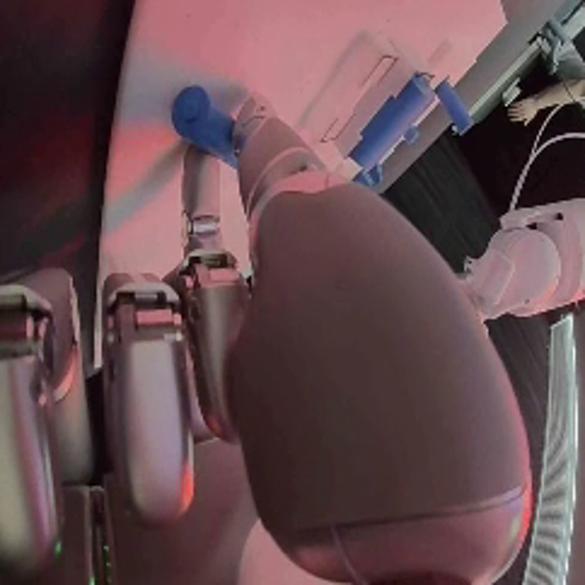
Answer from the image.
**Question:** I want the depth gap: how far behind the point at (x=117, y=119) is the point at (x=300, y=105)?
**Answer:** 66 millimetres.

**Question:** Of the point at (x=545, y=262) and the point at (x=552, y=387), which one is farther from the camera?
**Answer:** The point at (x=552, y=387).

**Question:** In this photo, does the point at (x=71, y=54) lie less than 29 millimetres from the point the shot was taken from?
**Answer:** No.

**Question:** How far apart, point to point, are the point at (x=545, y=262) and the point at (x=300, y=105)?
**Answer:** 347 millimetres.

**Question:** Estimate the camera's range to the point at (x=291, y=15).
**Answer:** 94 millimetres.

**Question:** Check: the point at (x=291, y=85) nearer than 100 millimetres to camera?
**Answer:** No.

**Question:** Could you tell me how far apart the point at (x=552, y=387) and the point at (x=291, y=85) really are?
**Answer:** 3103 millimetres.

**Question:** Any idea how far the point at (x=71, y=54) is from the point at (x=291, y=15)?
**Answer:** 71 millimetres.

